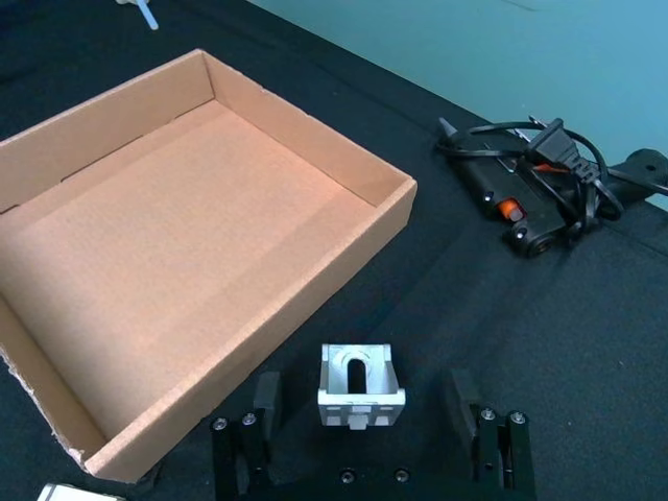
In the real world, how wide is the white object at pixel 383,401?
Roughly 29 millimeters
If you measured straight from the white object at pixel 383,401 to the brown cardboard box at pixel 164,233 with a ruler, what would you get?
Roughly 177 millimeters
